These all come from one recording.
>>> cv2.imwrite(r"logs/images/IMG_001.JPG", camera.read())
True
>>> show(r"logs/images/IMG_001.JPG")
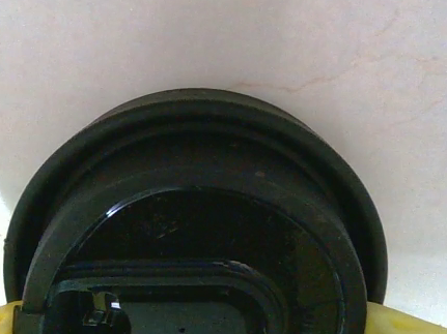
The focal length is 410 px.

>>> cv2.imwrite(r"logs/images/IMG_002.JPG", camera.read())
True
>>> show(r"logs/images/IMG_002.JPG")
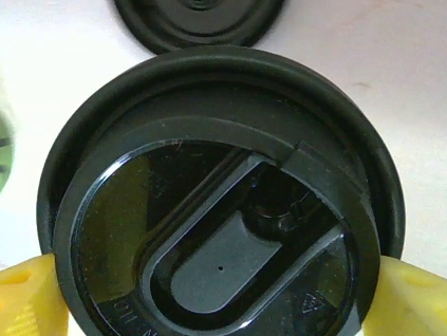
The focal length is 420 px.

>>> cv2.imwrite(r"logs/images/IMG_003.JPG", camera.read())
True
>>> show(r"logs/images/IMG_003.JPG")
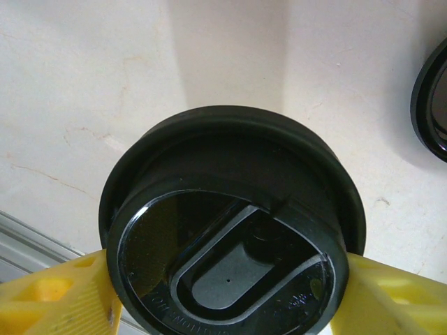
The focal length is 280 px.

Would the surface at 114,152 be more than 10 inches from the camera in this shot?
nope
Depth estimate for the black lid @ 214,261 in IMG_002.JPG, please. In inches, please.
approximately 3.7 inches
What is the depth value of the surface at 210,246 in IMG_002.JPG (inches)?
approximately 3.6 inches
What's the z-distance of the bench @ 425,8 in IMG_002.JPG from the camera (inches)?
approximately 7.7 inches
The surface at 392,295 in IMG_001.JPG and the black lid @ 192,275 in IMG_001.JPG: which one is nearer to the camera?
the black lid @ 192,275 in IMG_001.JPG
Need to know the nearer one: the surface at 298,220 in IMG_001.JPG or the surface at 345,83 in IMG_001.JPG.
the surface at 298,220 in IMG_001.JPG
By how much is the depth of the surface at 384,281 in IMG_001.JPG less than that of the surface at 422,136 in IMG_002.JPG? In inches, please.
4.3 inches
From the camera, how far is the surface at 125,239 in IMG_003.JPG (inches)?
approximately 3.1 inches
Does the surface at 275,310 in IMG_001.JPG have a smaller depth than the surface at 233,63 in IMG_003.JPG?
yep
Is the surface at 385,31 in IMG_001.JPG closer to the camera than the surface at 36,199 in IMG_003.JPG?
yep
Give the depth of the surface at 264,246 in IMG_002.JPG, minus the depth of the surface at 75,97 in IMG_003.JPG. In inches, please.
-3.7 inches
